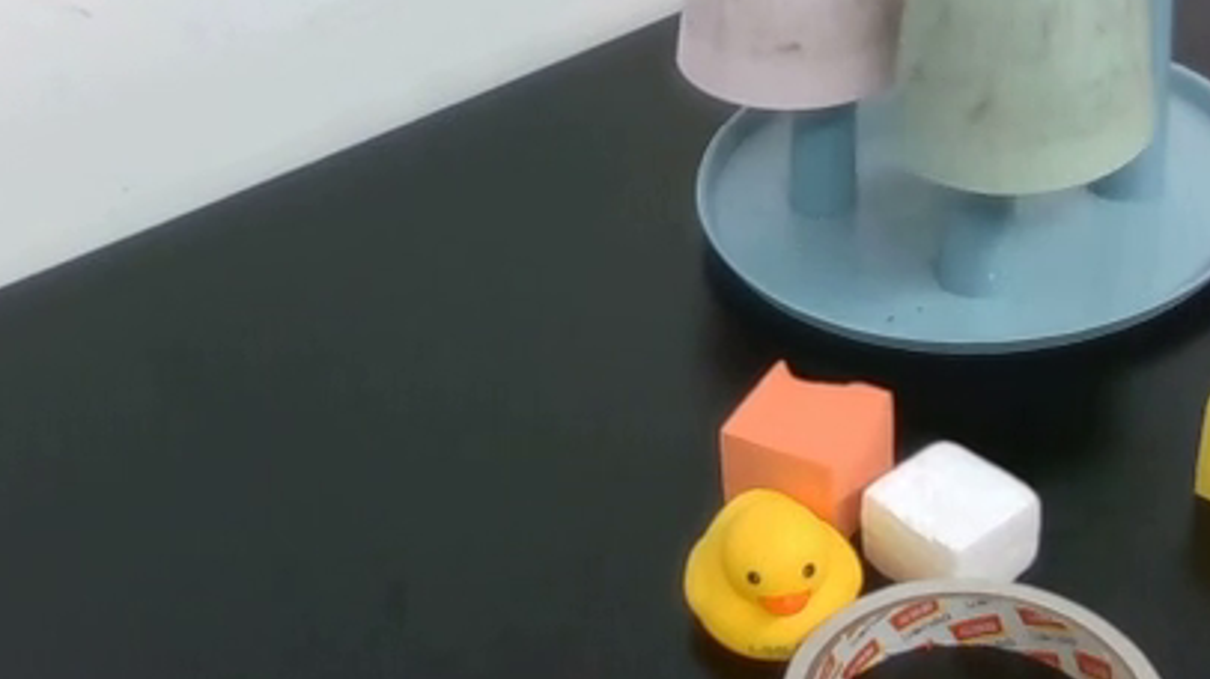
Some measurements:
How wide should I open the fingers to get around the white cube at column 946, row 516? (in centimeters) 4.7cm
